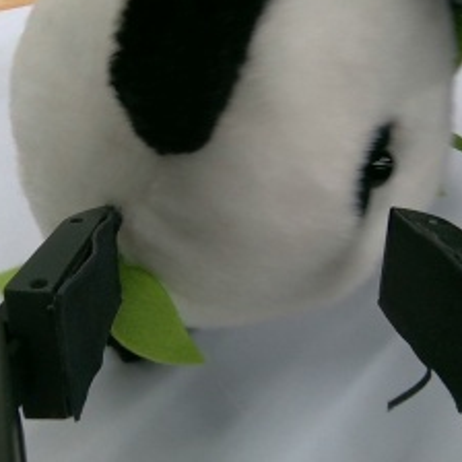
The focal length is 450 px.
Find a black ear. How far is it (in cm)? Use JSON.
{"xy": [188, 75], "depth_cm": 10.1}
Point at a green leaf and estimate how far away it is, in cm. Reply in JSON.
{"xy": [149, 333], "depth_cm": 12.3}
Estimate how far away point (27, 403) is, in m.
0.07
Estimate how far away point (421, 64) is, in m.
0.11
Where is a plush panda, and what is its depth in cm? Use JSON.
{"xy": [232, 91], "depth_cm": 10.2}
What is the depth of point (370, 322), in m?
0.18
